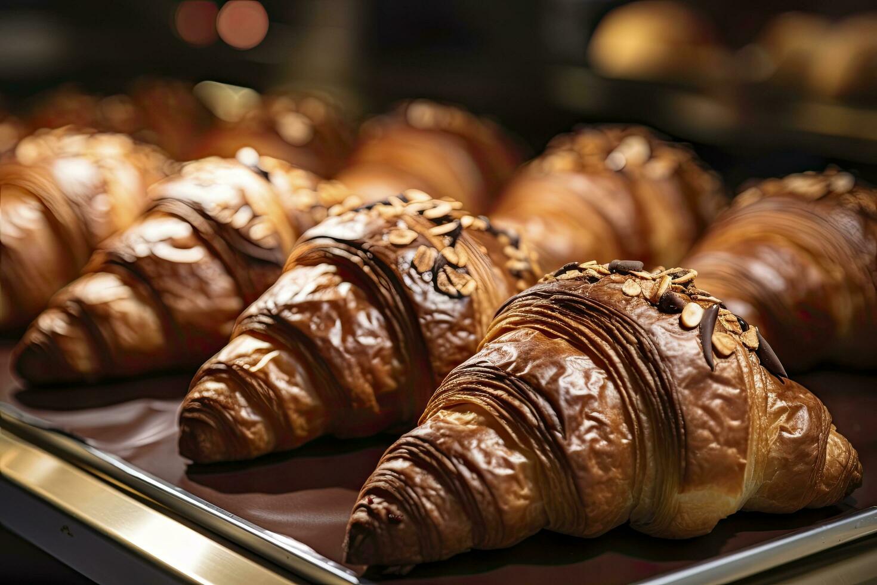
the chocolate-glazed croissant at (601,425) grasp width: 0.078 m
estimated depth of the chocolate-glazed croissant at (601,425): 0.406 m
